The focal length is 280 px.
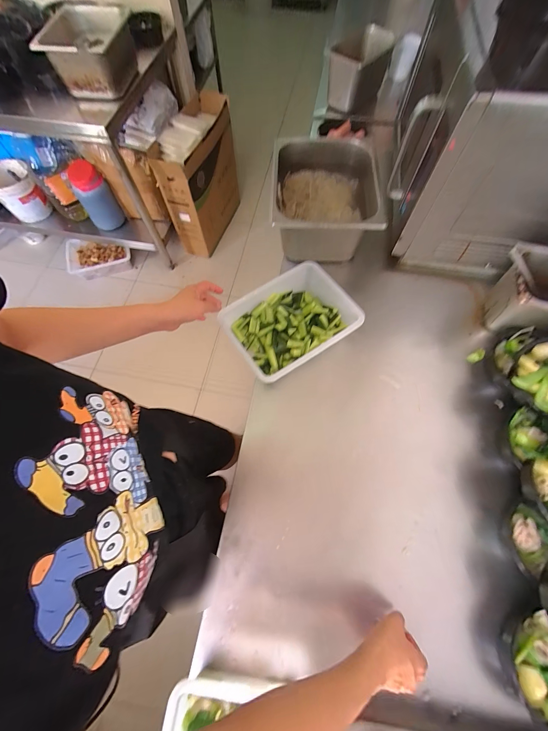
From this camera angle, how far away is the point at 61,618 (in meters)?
0.168

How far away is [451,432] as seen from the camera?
0.627m

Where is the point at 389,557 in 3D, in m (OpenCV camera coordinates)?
(0.209, 0.348, 0.502)

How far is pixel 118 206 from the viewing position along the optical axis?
1.661 meters

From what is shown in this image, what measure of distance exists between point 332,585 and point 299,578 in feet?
0.202

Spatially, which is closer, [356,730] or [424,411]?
[356,730]

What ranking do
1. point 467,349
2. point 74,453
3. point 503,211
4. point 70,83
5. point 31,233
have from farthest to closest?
point 31,233 → point 70,83 → point 467,349 → point 503,211 → point 74,453

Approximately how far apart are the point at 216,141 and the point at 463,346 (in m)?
1.410

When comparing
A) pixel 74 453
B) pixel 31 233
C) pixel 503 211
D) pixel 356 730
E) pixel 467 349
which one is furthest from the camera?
pixel 31 233

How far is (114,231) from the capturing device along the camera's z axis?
1.629m

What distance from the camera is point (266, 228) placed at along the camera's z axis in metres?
1.747

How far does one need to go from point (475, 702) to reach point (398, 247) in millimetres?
892

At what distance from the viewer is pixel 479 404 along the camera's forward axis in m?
0.657

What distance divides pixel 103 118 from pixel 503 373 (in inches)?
66.65

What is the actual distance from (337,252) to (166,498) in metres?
0.667

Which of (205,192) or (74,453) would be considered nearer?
(74,453)

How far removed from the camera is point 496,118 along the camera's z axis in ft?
1.479

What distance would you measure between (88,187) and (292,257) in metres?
1.395

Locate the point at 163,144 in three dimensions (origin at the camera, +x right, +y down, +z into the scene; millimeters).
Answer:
(-530, -1062, 1335)

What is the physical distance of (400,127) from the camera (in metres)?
0.947

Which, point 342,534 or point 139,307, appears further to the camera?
point 342,534

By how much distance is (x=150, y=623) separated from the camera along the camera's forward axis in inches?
14.18

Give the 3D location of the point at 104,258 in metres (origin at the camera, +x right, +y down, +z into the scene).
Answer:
(-1.110, -0.704, 1.818)
